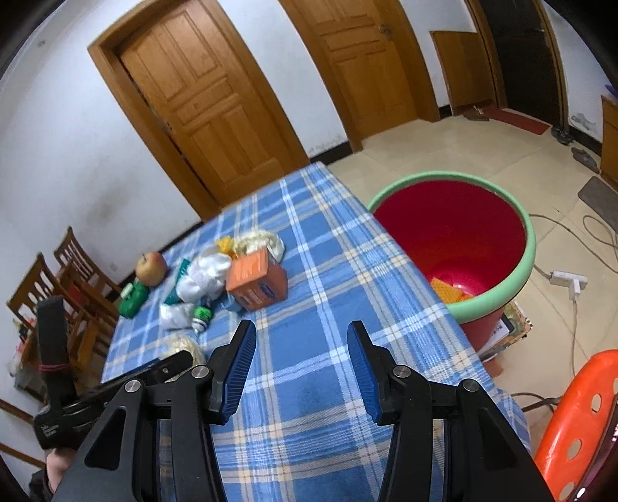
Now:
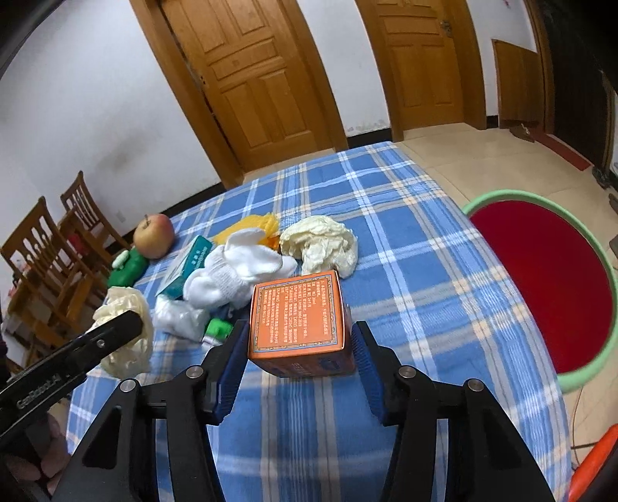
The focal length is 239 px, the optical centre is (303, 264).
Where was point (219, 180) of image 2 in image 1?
[199, 219]
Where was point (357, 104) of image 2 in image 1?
[313, 125]
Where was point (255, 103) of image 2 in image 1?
[220, 141]
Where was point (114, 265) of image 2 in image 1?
[122, 296]
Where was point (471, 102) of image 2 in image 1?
[421, 98]
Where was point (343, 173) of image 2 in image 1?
[281, 197]
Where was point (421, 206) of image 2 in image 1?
[330, 208]
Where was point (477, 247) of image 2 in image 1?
[367, 226]
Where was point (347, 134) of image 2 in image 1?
[308, 155]
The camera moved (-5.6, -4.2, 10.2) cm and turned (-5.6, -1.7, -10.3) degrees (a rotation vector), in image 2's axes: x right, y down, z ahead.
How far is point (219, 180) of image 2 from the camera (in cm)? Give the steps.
Match in image 1: (199, 219)
Lens distortion: too large to triangulate
Estimated depth ~ 168.9 cm
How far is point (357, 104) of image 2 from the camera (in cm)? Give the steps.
Match in image 1: (313, 125)
Lens distortion: too large to triangulate
Estimated depth ~ 134.6 cm
